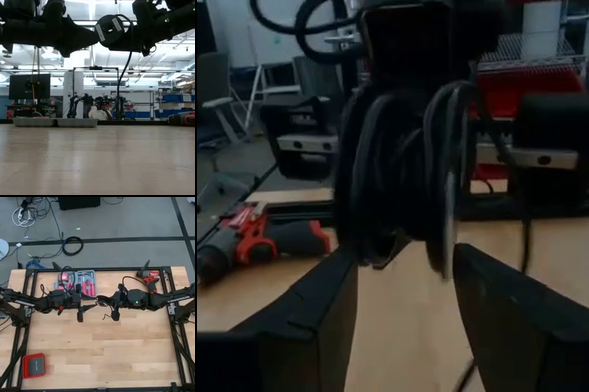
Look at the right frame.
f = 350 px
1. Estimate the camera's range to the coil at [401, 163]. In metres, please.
0.124 metres.
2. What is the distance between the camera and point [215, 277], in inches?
18.6 inches.
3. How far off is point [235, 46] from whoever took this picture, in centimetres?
482.7 centimetres.
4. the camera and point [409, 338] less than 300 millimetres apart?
No.
